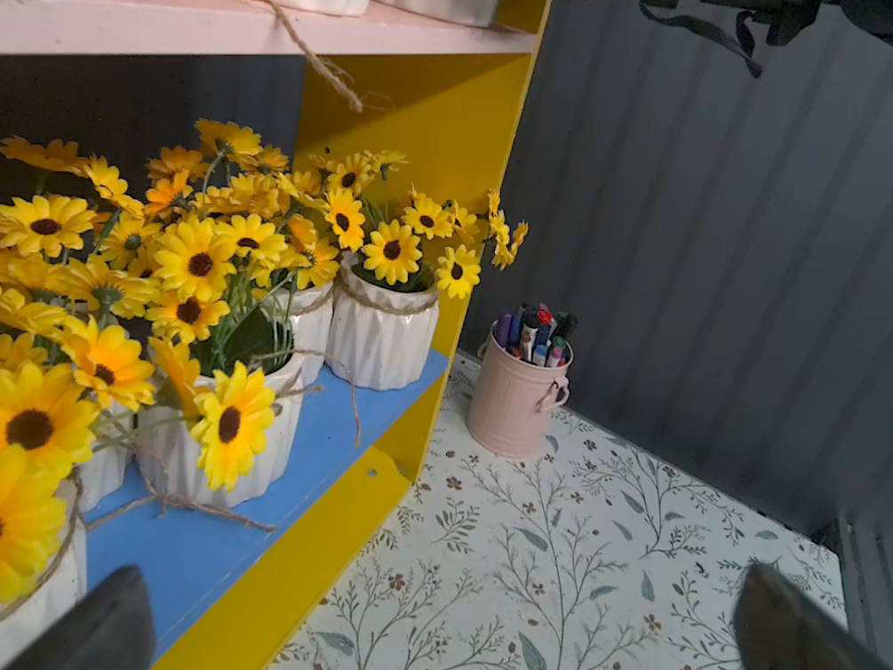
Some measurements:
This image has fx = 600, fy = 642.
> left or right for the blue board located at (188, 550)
left
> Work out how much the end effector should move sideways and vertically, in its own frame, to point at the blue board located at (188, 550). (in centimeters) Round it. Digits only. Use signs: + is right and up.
(-13, -19)
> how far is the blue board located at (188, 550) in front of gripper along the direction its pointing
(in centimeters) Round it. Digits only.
16
